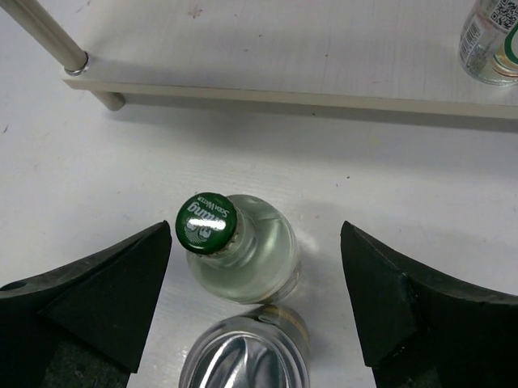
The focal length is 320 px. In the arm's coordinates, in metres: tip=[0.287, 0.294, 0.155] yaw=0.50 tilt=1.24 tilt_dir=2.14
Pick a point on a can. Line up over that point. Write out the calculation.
Can: pixel (257, 347)
Where the gripper would land: (254, 231)
Error right in the picture ≈ 0.004 m
Error up in the picture ≈ -0.050 m
Picture right, in the arm's axes = (cos(yaw), sin(yaw)) = (cos(0.50), sin(0.50)) = (0.878, 0.479)
Picture up, in the arm's axes = (-sin(yaw), cos(yaw)) = (-0.479, 0.878)
Move = error right * picture right + error up * picture up = 0.004 * (0.878, 0.479) + (-0.050) * (-0.479, 0.878) = (0.027, -0.042) m
New position = tip + move = (0.287, 0.294) + (0.027, -0.042) = (0.314, 0.252) m
Length of the move = sqrt(0.027^2 + (-0.042)^2) = 0.050 m
Lined up already (within 0.02 m)? 0.050 >= 0.02, so no
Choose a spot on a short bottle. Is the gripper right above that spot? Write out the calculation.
Short bottle: pixel (238, 240)
Where the gripper would land: (254, 231)
Error right in the picture ≈ -0.005 m
Error up in the picture ≈ -0.007 m
Picture right, in the arm's axes = (cos(yaw), sin(yaw)) = (cos(0.50), sin(0.50)) = (0.878, 0.479)
Picture up, in the arm's axes = (-sin(yaw), cos(yaw)) = (-0.479, 0.878)
Move = error right * picture right + error up * picture up = -0.005 * (0.878, 0.479) + (-0.007) * (-0.479, 0.878) = (-0.001, -0.009) m
New position = tip + move = (0.287, 0.294) + (-0.001, -0.009) = (0.286, 0.285) m
Length of the move = sqrt((-0.001)^2 + (-0.009)^2) = 0.009 m
Lined up (within 0.02 m)? 0.009 < 0.02, so yes
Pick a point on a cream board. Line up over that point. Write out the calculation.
Cream board: pixel (380, 54)
Where the gripper would land: (254, 231)
Error right in the picture ≈ 0.087 m
Error up in the picture ≈ 0.167 m
Picture right, in the arm's axes = (cos(yaw), sin(yaw)) = (cos(0.50), sin(0.50)) = (0.878, 0.479)
Picture up, in the arm's axes = (-sin(yaw), cos(yaw)) = (-0.479, 0.878)
Move = error right * picture right + error up * picture up = 0.087 * (0.878, 0.479) + 0.167 * (-0.479, 0.878) = (-0.004, 0.188) m
New position = tip + move = (0.287, 0.294) + (-0.004, 0.188) = (0.283, 0.482) m
Length of the move = sqrt((-0.004)^2 + 0.188^2) = 0.188 m
Lined up already (within 0.02 m)? 0.188 >= 0.02, so no
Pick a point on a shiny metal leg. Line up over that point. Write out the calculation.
Shiny metal leg: pixel (47, 32)
Where the gripper would land: (254, 231)
Error right in the picture ≈ -0.196 m
Error up in the picture ≈ 0.190 m
Picture right, in the arm's axes = (cos(yaw), sin(yaw)) = (cos(0.50), sin(0.50)) = (0.878, 0.479)
Picture up, in the arm's axes = (-sin(yaw), cos(yaw)) = (-0.479, 0.878)
Move = error right * picture right + error up * picture up = -0.196 * (0.878, 0.479) + 0.190 * (-0.479, 0.878) = (-0.263, 0.073) m
New position = tip + move = (0.287, 0.294) + (-0.263, 0.073) = (0.024, 0.367) m
Length of the move = sqrt((-0.263)^2 + 0.073^2) = 0.273 m
Lined up already (within 0.02 m)? 0.273 >= 0.02, so no
